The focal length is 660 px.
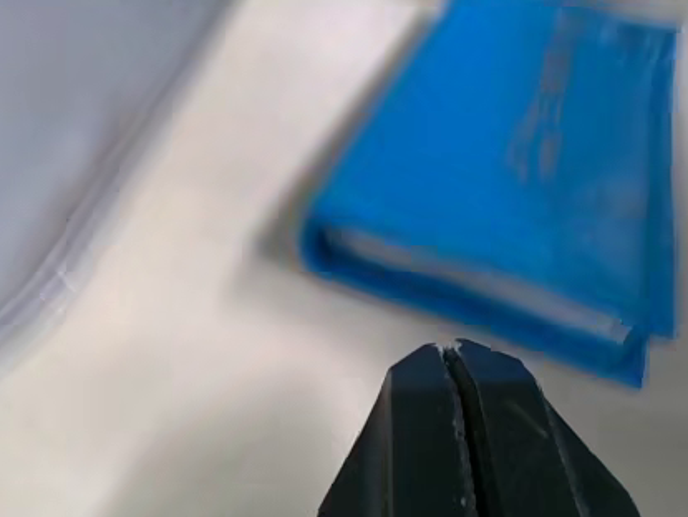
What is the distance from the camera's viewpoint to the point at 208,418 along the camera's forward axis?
129mm

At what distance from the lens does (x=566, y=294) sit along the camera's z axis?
0.14m

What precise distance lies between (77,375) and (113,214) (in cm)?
4.4

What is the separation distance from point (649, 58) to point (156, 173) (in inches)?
6.67

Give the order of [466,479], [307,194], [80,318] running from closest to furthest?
[466,479] → [80,318] → [307,194]

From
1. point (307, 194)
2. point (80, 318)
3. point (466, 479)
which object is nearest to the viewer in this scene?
point (466, 479)

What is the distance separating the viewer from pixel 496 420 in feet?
0.22

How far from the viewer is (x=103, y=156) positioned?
17.7 centimetres

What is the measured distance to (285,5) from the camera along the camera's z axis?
258 millimetres

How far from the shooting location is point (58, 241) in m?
0.15

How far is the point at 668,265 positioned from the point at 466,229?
0.158ft

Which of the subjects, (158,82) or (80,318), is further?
(158,82)

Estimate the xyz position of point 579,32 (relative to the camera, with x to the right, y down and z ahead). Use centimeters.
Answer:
(8.4, -8.1, 23.3)

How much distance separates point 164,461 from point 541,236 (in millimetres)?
94

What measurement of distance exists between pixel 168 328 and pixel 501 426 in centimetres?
9.2

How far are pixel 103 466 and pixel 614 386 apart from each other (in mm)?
111

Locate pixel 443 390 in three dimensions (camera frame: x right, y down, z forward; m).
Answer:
(0.012, 0.015, 0.074)

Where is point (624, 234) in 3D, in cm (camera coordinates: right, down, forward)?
(6.8, -0.6, 15.4)

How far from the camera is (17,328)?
13.5 centimetres

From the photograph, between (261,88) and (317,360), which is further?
(261,88)

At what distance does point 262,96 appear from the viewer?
0.685 ft

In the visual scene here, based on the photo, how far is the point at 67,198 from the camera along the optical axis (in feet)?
0.54
